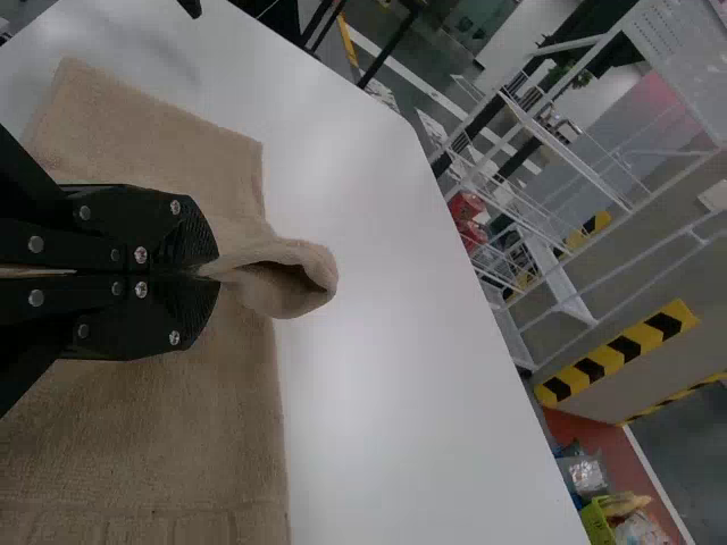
Looking at point 387,139 and point 657,132, the one further back is point 657,132.
Checking point 606,128 against point 339,156, the one with less depth is point 339,156.
From the camera's viewpoint, the farther of point 700,181 and point 680,432 is point 680,432.
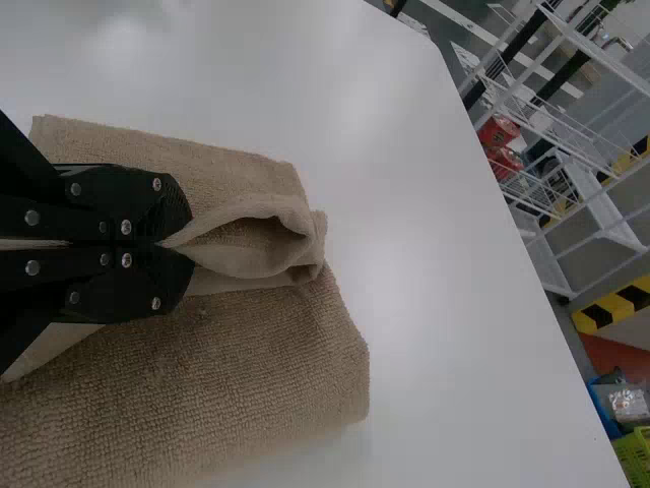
Looking at point 378,111 and point 37,443, the one further back is point 378,111.
Checking point 342,52 against point 477,60, the one with less depth is point 342,52.
From the camera's viewpoint, the farther of point 278,68 and point 485,175 is point 485,175.
